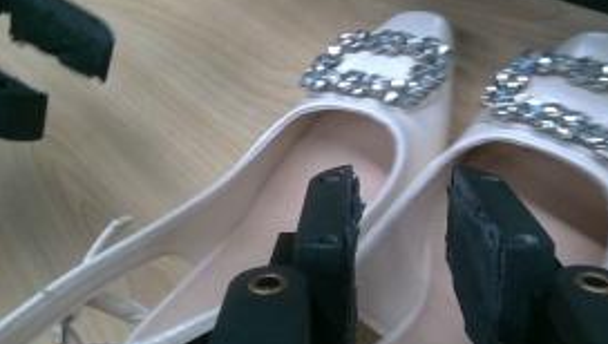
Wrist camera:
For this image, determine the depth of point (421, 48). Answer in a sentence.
As far as I can tell, point (421, 48) is 18.7 cm from the camera.

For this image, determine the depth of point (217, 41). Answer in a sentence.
As far as I can tell, point (217, 41) is 31.2 cm from the camera.

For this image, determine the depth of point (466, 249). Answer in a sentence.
As far as I can tell, point (466, 249) is 9.0 cm from the camera.

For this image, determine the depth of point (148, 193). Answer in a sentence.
As far as I can tell, point (148, 193) is 27.3 cm from the camera.

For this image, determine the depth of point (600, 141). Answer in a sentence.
As far as I can tell, point (600, 141) is 13.5 cm from the camera.

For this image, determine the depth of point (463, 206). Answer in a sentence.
As far as I can tell, point (463, 206) is 9.2 cm from the camera.

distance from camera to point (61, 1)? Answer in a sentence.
From the lens, point (61, 1) is about 19.8 cm away.

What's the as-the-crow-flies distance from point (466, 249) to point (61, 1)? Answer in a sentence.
The real-world distance between point (466, 249) and point (61, 1) is approximately 18.2 cm.

